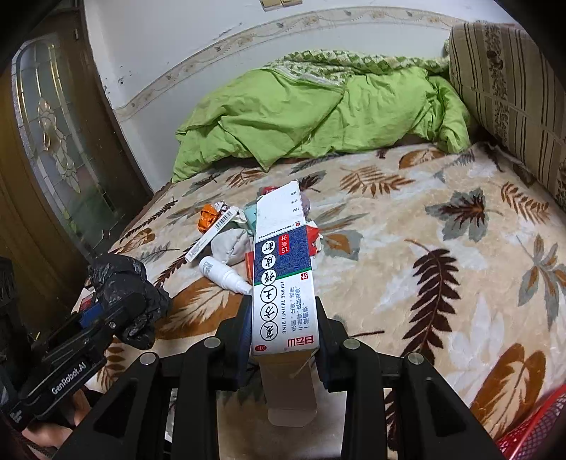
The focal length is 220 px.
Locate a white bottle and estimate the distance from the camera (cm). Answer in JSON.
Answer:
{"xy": [221, 271], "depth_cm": 27.8}

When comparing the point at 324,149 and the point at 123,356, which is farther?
the point at 324,149

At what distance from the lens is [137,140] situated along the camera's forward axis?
95.4 cm

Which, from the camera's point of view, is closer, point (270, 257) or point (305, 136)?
point (270, 257)

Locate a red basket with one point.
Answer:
(534, 435)

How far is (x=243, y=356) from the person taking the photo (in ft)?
0.255

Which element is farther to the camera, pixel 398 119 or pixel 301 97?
pixel 301 97

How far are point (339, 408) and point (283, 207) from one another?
16.5 cm

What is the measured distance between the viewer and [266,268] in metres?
0.114

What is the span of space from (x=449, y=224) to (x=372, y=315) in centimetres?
19.0

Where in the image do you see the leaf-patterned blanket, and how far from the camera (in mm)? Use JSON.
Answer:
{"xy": [425, 265], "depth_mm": 211}

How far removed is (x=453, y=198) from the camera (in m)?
0.278

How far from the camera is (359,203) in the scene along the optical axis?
349 mm

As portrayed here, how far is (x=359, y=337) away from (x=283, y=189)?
0.482 ft

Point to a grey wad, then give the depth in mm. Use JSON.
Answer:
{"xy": [230, 246], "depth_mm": 302}

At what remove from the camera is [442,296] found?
0.569ft

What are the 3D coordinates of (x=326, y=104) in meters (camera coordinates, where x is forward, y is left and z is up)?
(0.524, -0.136, 0.405)

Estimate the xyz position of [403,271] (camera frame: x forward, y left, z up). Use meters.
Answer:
(0.218, -0.141, -0.031)

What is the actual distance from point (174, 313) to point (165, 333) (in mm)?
33

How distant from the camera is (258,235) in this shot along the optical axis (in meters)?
0.129

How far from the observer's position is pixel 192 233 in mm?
434
